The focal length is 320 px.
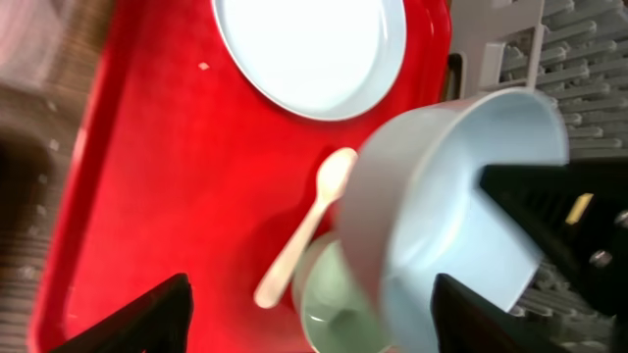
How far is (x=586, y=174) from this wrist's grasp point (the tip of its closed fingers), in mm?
130

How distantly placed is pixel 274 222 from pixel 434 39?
0.266 m

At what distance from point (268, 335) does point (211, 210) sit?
123 mm

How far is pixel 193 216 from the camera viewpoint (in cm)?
24.5

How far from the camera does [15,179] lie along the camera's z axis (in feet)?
0.647

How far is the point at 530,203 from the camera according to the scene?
16.0 cm

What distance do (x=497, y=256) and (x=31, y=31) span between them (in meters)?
0.315

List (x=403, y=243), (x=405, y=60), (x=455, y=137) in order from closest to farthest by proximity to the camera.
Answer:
(x=455, y=137)
(x=403, y=243)
(x=405, y=60)

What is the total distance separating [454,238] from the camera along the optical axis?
19.3 centimetres

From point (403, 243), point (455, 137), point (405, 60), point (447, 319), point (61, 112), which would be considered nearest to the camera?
point (447, 319)

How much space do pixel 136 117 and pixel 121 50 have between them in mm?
45

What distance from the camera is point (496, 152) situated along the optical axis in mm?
162

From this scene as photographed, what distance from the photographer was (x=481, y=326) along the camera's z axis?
0.068 metres

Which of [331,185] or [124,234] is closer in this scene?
[124,234]

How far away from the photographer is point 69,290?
0.209 m

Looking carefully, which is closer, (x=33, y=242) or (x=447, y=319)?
(x=447, y=319)

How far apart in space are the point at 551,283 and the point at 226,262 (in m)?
0.473

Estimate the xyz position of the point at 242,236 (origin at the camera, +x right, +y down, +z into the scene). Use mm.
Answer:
(-59, 49, 264)

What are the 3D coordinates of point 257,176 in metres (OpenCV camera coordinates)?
(-0.048, 0.000, 0.267)

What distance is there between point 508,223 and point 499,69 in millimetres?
211

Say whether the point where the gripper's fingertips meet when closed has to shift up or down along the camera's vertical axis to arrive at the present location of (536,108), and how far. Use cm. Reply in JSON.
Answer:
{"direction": "up", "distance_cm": 6.3}

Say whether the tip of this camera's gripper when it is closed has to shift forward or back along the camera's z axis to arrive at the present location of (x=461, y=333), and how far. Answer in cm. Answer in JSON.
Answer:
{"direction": "back", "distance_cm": 1.7}

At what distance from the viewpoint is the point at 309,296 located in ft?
0.958

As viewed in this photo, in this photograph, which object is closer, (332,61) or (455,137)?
(455,137)

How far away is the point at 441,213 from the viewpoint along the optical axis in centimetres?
18.8

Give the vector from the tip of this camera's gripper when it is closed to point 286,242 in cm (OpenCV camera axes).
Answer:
(-2.4, 2.4, 18.6)

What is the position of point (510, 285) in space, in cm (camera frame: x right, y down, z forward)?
(11.0, 6.1, 17.7)
